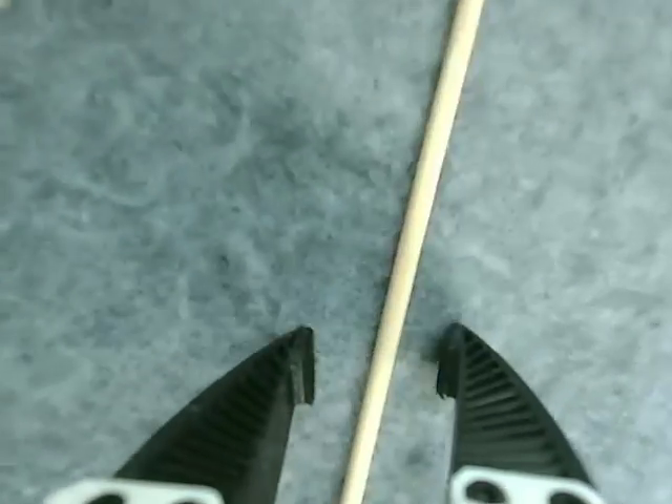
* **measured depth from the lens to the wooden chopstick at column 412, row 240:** 0.133 m
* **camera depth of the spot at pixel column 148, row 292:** 0.133 m
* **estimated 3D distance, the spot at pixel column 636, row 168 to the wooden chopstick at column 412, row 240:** 0.066 m
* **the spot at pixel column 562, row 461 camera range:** 0.085 m
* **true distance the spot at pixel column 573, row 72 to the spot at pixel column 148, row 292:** 0.130 m
